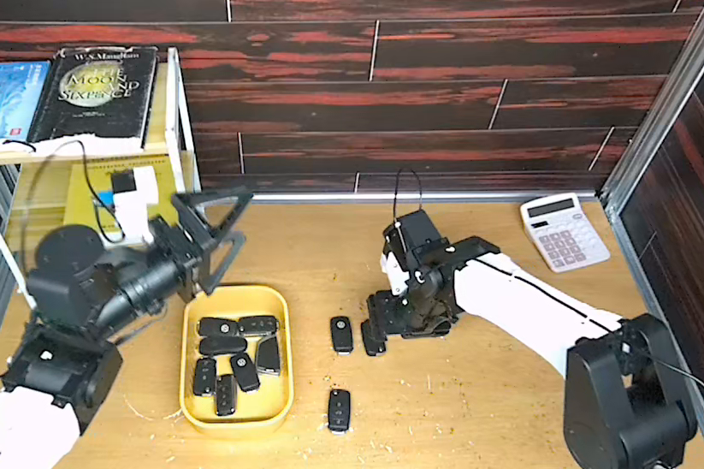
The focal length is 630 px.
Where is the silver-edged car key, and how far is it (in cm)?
(225, 391), 95.4 cm
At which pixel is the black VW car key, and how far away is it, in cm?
(246, 379), 97.5 cm
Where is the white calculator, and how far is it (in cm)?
(562, 227), 115.5 cm
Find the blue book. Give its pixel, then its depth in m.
(5, 103), 0.871 m
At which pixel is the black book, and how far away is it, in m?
(89, 92), 0.879 m
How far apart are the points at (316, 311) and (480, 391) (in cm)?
29.2
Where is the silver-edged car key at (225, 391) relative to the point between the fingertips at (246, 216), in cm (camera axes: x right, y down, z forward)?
-4.9, 24.5, 28.5
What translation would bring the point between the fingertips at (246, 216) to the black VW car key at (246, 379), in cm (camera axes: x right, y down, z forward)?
-1.8, 23.1, 30.5
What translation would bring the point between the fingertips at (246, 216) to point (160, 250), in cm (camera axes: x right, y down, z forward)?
-8.1, 3.8, -5.6
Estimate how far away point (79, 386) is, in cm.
53.3
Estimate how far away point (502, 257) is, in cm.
69.4
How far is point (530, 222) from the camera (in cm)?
116.0
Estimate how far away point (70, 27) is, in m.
0.964
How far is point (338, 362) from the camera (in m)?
1.009
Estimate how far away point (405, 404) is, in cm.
95.9
